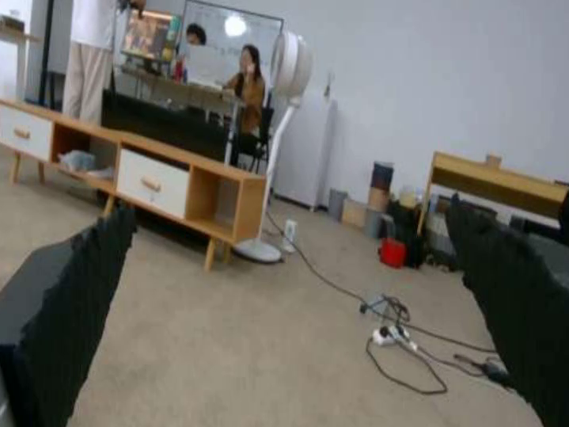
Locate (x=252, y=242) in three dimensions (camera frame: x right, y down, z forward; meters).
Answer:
(-0.206, 0.134, 2.429)

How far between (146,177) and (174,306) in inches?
29.71

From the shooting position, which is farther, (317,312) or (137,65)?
(137,65)

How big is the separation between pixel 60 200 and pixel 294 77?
151.7 centimetres

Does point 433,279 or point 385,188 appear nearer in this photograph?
point 433,279

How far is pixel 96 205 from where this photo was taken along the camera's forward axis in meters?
2.36

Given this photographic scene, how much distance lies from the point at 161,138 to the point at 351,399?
1.65 m

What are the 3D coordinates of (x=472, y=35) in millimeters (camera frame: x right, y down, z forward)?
(2125, -1518, 4513)

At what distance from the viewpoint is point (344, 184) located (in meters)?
4.91

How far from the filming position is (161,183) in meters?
2.00

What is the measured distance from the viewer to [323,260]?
8.947 feet

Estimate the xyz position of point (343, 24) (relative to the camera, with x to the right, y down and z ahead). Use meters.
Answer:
(0.719, -1.754, 4.822)

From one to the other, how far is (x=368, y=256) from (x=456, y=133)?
83.69 inches

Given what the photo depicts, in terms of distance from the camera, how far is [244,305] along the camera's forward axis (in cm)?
168.3

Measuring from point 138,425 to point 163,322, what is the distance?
1.569 ft

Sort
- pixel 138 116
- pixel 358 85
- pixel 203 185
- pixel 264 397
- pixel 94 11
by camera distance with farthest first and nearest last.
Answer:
pixel 358 85, pixel 94 11, pixel 138 116, pixel 203 185, pixel 264 397

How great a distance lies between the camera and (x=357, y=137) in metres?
4.86

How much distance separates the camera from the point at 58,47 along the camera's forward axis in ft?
13.54

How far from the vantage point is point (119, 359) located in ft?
3.58

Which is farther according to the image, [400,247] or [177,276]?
[400,247]

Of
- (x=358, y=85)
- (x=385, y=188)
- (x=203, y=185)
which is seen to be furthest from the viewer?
(x=358, y=85)

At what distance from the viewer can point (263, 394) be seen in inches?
45.45

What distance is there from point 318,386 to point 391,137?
12.568 ft
